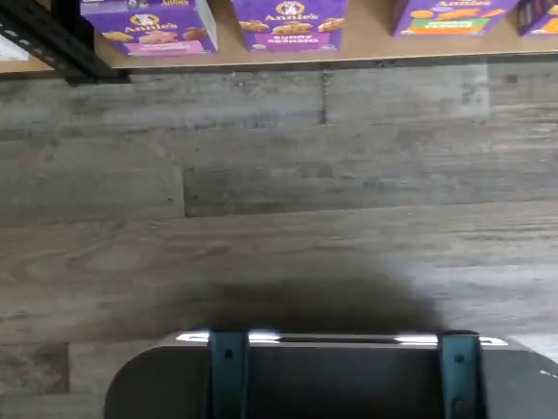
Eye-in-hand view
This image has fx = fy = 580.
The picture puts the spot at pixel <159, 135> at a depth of 96.6 cm.
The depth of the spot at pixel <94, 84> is 97.8 cm.
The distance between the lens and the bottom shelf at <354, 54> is 88.5 cm.
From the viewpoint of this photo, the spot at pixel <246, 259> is 94.5 cm away.
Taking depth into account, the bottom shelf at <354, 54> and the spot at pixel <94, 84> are 43.3 cm apart.
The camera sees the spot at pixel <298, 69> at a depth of 95.9 cm.
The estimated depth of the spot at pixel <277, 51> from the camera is 88.6 cm.
